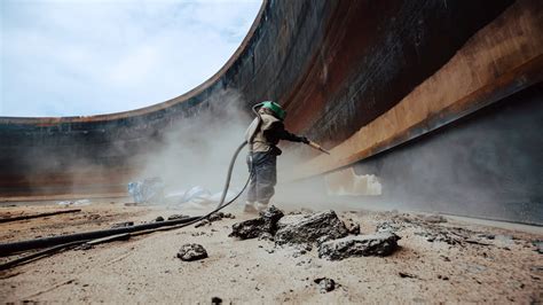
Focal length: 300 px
farther target (point x=535, y=138, the worker at x=266, y=154) ... The worker at x=266, y=154
point x=510, y=137 depth value ... 2.52 m
the worker at x=266, y=154 ↔ point x=535, y=138 distance ... 3.23 m
Euclidean point x=471, y=1–point x=520, y=197 ... 1.77 m
camera range to point x=471, y=1 ... 2.69 m
